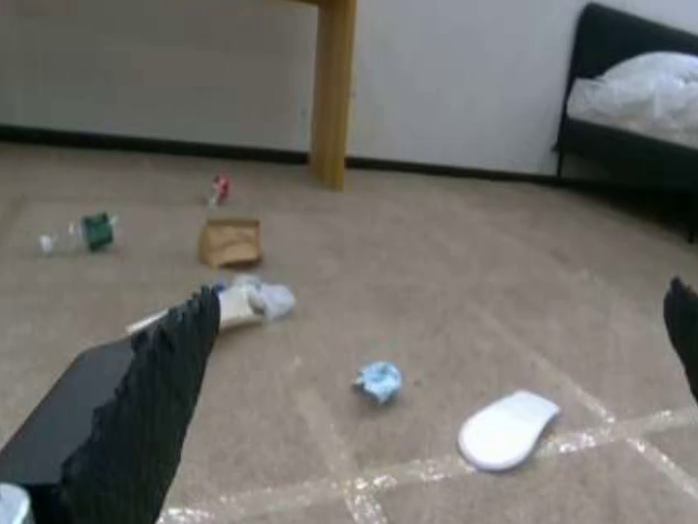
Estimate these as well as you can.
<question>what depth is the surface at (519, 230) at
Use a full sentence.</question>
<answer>The surface at (519, 230) sits 7.1ft from the camera.</answer>
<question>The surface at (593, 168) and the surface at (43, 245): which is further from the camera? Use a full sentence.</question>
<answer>Of the surface at (593, 168) and the surface at (43, 245), the camera is farther from the surface at (593, 168).</answer>
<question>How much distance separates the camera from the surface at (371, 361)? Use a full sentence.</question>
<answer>The distance from the camera to the surface at (371, 361) is 3.5ft.</answer>
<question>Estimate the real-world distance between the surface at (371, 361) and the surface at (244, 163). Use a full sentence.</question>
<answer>The distance of the surface at (371, 361) from the surface at (244, 163) is about 5.3ft.</answer>
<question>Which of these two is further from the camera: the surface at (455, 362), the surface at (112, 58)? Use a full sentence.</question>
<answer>Comparing the surface at (112, 58) and the surface at (455, 362), the more distant object is the surface at (112, 58).</answer>
